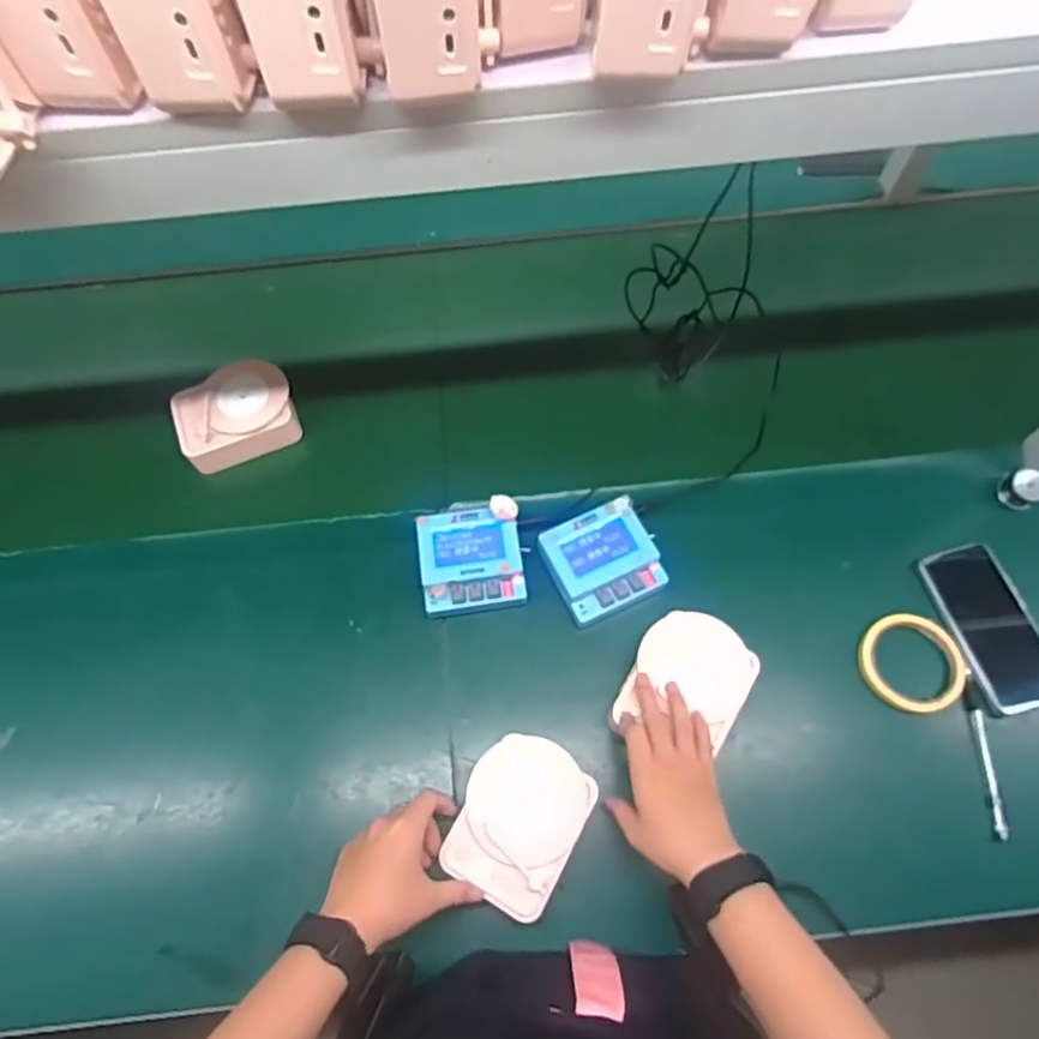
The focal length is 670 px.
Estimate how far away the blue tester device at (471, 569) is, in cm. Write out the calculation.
Edge pixels: (419, 568), (521, 552)
Actual span ≈ 10.5 cm
Span in pixels = √((521 − 419)² + (568 − 552)²) = 103 px
Depth = focal length × actual span ÷ span in pixels = 670 × 10.5 ÷ 103 = 68.3 cm
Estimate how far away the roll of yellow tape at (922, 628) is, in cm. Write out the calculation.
Edge pixels: (857, 663), (967, 663)
Actual span ≈ 10.7 cm
Span in pixels = 967 − 857 = 110 px
Depth = focal length × actual span ÷ span in pixels = 670 × 10.7 ÷ 110 = 65.2 cm
